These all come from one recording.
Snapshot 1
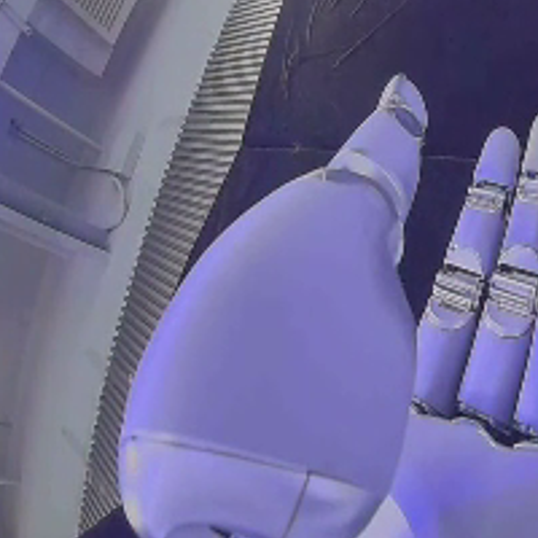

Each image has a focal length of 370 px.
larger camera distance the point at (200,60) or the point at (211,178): The point at (200,60)
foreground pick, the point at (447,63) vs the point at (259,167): The point at (447,63)
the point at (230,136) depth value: 137 cm
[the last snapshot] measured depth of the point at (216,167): 138 cm
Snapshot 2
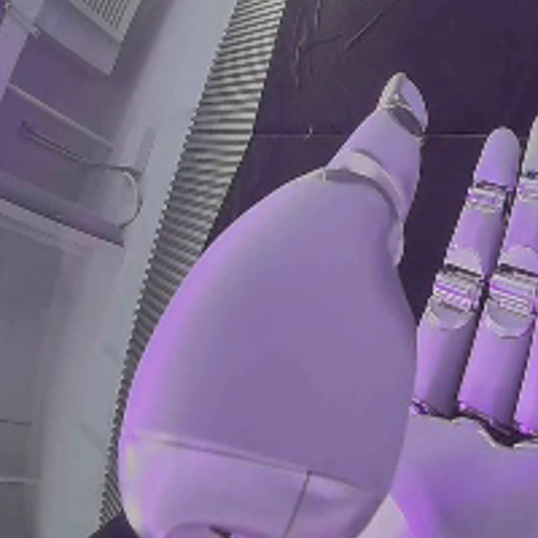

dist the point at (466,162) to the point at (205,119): 123 cm
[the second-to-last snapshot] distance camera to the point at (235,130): 135 cm
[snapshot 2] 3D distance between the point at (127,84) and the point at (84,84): 25 cm
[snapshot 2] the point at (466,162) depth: 65 cm
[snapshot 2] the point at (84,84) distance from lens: 192 cm
